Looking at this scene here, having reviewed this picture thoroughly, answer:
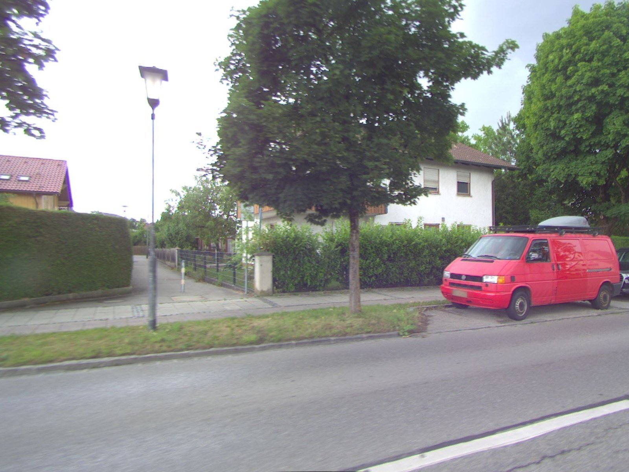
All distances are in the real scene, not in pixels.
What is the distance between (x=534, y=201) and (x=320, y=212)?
72.3ft

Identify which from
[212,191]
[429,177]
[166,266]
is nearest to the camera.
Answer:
[429,177]

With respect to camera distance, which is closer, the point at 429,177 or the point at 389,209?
the point at 389,209

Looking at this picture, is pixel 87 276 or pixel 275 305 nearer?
pixel 275 305

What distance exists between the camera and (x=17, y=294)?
8.91 metres

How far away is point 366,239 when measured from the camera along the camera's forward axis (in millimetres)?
12477

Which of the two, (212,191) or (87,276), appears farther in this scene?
(212,191)

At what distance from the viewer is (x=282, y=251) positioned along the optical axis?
36.7 ft

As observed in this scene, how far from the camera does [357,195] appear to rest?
7125 millimetres

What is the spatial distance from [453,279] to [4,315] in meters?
9.39

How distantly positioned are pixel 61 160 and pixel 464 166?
29237mm

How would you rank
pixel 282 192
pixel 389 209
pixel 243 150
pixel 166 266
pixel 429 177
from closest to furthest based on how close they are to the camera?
1. pixel 243 150
2. pixel 282 192
3. pixel 389 209
4. pixel 429 177
5. pixel 166 266

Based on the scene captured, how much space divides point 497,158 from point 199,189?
2289 centimetres

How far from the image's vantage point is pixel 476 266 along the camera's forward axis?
28.3 ft

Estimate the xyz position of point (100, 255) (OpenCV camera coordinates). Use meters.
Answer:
(-5.95, 0.53, 10.92)

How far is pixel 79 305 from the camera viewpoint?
858 centimetres

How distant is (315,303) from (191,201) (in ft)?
78.4

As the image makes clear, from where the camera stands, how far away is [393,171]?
25.8ft

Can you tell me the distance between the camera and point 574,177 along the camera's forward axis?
65.3 ft

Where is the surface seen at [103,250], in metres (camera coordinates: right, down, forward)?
(-5.90, 0.38, 11.01)

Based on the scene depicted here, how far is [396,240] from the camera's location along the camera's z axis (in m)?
13.6

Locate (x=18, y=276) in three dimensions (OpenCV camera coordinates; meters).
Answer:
(-6.66, 0.88, 8.87)

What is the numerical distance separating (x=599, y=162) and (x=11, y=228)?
2282 cm
